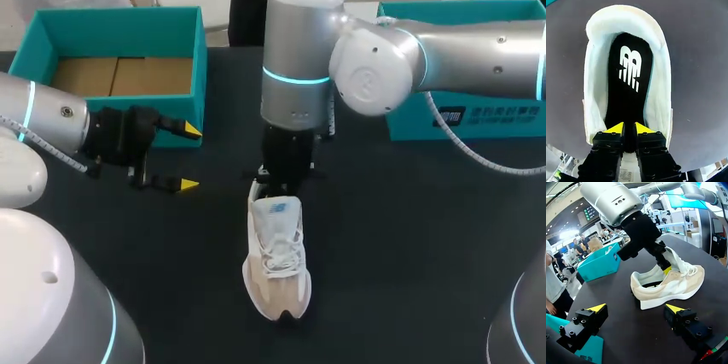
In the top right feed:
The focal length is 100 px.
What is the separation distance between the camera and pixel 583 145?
264 mm

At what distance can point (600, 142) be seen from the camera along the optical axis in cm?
7.2

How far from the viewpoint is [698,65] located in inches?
6.05

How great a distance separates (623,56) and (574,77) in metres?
0.131

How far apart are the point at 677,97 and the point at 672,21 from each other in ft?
0.464

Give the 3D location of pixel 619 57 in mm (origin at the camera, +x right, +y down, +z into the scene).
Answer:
(-22, -43, 118)

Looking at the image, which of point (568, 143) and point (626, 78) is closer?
point (626, 78)

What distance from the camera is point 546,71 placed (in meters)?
0.174

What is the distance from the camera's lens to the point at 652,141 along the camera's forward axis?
0.077 metres

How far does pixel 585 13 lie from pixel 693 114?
31.3 cm

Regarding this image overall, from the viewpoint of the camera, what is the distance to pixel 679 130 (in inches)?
8.22

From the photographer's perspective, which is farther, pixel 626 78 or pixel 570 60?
pixel 570 60

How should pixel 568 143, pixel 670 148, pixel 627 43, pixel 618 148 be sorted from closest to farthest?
1. pixel 618 148
2. pixel 627 43
3. pixel 670 148
4. pixel 568 143

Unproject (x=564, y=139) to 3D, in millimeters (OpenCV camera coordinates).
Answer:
(-284, 200, 273)

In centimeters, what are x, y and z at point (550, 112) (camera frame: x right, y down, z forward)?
(-28.5, 7.6, 22.5)

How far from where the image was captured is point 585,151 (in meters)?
0.279

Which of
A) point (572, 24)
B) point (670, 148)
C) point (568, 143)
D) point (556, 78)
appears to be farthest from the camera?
point (568, 143)

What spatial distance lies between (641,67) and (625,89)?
36 mm

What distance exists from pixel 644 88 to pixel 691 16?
0.165 meters

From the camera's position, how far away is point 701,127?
20.6 cm

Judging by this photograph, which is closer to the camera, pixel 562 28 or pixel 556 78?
pixel 562 28

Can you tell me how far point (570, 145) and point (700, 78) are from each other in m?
0.478

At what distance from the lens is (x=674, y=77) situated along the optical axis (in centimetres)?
16.6
